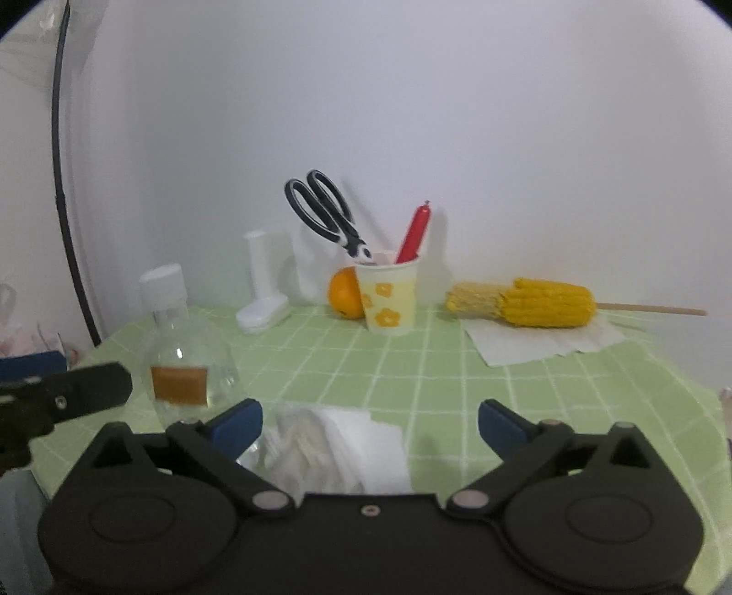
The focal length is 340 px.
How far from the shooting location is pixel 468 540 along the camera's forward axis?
0.148ft

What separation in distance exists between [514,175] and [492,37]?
17.6 cm

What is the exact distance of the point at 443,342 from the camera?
339mm

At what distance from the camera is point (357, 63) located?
1.065 feet

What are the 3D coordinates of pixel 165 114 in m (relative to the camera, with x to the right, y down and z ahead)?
(-0.335, -0.328, 0.397)

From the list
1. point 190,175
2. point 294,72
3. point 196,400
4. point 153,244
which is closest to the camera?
point 196,400

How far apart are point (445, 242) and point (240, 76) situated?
1.201ft

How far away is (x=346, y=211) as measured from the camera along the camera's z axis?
0.37m

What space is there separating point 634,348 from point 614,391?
8.0 centimetres

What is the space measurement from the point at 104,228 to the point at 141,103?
0.26 m

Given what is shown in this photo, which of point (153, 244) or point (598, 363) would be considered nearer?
point (598, 363)

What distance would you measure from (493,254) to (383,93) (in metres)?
0.23

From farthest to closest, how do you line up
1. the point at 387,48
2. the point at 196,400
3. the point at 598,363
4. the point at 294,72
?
the point at 294,72
the point at 387,48
the point at 598,363
the point at 196,400

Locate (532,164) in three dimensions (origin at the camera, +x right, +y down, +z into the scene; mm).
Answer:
(180, -175, 329)

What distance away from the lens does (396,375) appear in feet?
0.95

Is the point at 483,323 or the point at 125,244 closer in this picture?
the point at 483,323

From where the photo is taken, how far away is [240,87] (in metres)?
0.36

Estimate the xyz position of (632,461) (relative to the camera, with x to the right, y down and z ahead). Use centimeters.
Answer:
(6.6, 3.7, 6.3)

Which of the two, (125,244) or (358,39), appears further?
(125,244)

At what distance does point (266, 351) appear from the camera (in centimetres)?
35.6

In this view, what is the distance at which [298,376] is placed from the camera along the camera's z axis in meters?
0.30

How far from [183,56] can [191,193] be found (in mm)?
239

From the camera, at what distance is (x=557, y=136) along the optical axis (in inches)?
12.08
